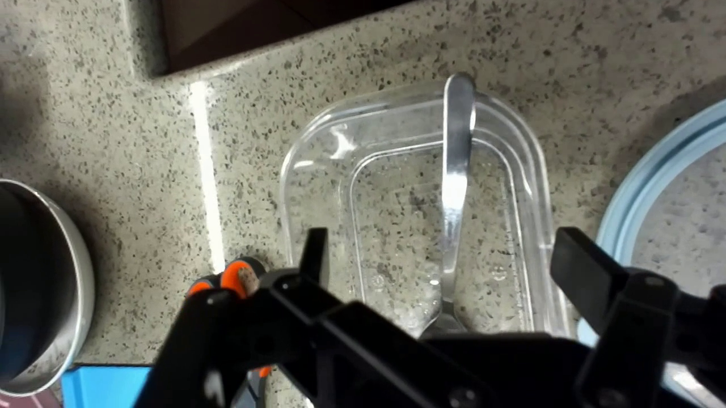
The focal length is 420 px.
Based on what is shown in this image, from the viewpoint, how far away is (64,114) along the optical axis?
1.184 ft

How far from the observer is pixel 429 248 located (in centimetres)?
24.8

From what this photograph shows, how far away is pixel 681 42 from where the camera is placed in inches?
7.92

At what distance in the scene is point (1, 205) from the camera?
0.309 metres

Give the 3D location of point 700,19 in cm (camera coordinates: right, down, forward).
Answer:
(15.9, -8.8, 19.8)

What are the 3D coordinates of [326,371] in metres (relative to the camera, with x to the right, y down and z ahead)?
(-0.009, 0.039, 0.098)

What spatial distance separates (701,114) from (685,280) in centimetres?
7.9

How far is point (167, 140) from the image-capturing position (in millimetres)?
322

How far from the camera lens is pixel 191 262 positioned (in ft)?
1.046

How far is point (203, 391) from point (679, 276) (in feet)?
0.729

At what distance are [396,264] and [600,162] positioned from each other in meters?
0.125

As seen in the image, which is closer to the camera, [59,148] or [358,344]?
[358,344]

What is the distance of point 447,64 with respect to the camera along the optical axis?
0.792ft

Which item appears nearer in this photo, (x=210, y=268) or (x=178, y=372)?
(x=178, y=372)

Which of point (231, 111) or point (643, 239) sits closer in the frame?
point (643, 239)

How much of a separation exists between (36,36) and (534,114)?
42.1 centimetres

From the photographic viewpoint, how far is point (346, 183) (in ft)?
0.874
